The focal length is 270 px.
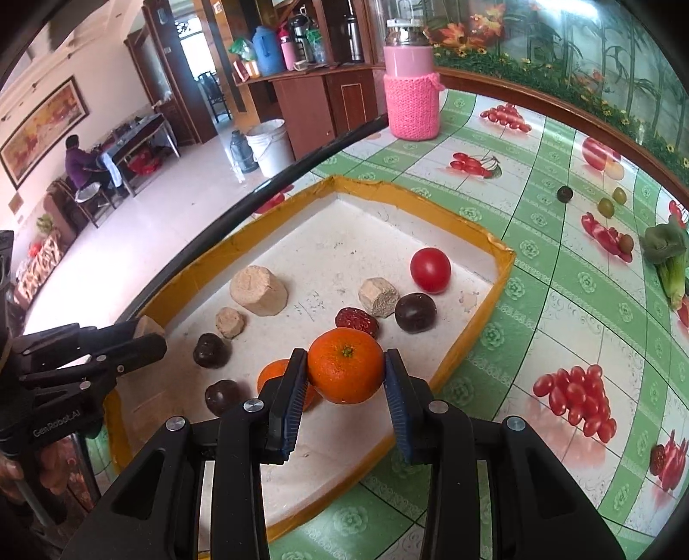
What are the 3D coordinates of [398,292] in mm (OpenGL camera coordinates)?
(41, -4, -192)

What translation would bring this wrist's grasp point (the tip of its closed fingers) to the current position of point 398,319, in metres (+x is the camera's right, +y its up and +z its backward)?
(0.035, 0.016, -0.037)

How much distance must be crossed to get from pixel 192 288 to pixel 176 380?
0.079 metres

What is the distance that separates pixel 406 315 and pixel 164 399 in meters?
0.199

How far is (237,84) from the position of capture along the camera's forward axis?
133.5cm

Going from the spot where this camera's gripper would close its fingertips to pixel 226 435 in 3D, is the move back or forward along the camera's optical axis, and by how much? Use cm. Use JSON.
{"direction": "back", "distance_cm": 6.8}

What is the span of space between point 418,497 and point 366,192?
0.777 ft

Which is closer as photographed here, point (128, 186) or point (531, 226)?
point (531, 226)

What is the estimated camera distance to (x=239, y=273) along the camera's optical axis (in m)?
0.192

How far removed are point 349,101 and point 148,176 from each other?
3.184 meters

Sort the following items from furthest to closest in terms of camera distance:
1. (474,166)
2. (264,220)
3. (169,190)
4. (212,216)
(169,190), (212,216), (474,166), (264,220)

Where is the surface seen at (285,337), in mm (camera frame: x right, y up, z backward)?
(-41, -36, -186)

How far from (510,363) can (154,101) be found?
199.57 inches

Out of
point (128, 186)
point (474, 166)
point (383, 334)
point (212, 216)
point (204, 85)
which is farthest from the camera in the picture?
point (204, 85)

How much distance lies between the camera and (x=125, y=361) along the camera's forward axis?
110 millimetres

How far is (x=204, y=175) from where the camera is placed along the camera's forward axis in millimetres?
2131

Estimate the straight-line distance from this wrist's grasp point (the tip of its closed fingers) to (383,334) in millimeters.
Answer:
53

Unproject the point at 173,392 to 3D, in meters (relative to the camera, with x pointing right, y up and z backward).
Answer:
(-0.135, -0.084, -0.169)

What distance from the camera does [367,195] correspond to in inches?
8.98

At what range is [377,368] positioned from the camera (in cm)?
10.6

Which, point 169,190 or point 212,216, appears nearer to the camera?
point 212,216

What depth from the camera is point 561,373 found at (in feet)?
0.434

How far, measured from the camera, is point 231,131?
2852 millimetres

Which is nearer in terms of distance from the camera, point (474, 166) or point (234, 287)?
point (234, 287)

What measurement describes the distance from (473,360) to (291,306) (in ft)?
0.452

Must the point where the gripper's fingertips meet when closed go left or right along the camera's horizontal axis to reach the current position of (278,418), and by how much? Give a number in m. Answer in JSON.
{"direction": "left", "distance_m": 0.021}

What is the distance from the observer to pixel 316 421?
0.148 m
